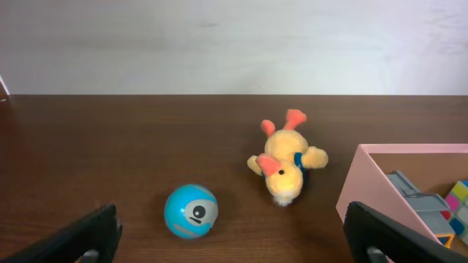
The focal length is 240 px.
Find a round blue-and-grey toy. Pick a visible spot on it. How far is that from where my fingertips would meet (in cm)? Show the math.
Where the fingertips would meet: pixel (231, 216), depth ≈ 9.5 cm
Round blue-and-grey toy: pixel (191, 209), depth ≈ 24.2 cm
Forward = object depth − fingertip depth = 24.2 − 9.5 = 14.7 cm
Right of the fingertips ≈ -4.3 cm
Down from the fingertips ≈ 4.5 cm
Distance = √(forward² + right² + down²) = √(14.7² + (-4.3)² + 4.5²) = 16.0 cm
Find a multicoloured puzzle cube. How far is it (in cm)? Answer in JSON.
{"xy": [455, 216], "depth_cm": 28.0}
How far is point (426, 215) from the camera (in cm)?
21.2
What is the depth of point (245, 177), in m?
0.362
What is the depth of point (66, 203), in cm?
31.3
